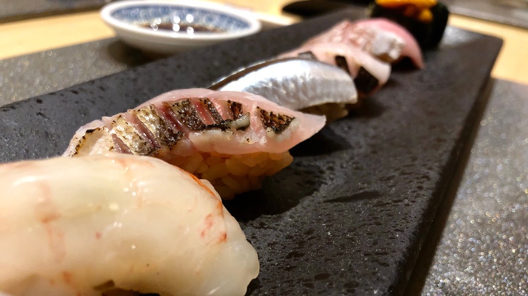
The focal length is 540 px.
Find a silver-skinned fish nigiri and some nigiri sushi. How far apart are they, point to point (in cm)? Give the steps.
Silver-skinned fish nigiri: at (296, 85), depth ≈ 20.0 cm
Nigiri sushi: at (204, 135), depth ≈ 15.7 cm
Difference in the image plane ≈ 3.5 cm
Depth difference = 20.0 - 15.7 = 4.3 cm
Total distance = sqrt(difference in the image plane^2 + depth difference^2) = sqrt(3.5^2 + 4.3^2) = 5.5 cm
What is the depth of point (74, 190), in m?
0.123
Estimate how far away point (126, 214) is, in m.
0.126
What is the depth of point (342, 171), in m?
0.197
